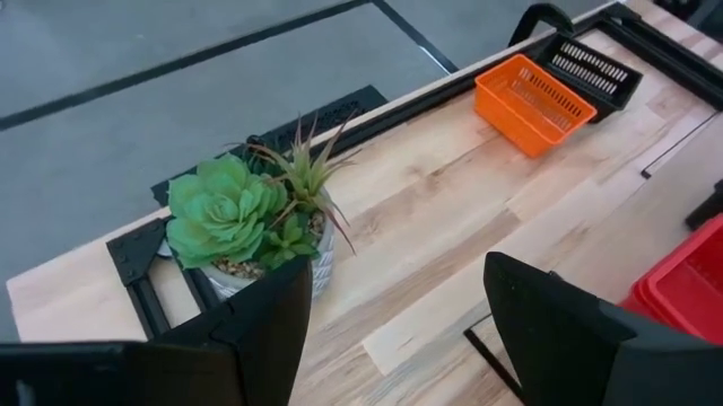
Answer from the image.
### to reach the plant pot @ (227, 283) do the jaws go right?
No

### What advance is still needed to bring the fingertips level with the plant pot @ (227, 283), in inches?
6.6

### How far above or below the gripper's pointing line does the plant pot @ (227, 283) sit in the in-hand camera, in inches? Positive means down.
4.3

